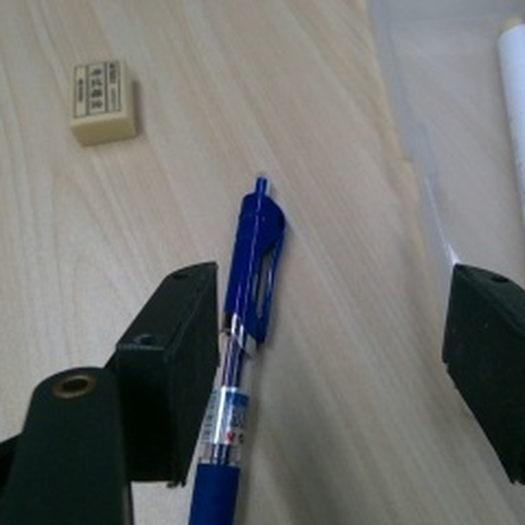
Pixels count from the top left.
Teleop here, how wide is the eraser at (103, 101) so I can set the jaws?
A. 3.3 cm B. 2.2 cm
B
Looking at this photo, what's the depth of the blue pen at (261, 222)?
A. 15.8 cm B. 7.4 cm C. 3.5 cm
A
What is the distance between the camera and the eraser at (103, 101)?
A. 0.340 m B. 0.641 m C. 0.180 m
C
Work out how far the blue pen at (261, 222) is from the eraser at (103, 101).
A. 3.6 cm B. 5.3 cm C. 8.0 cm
C
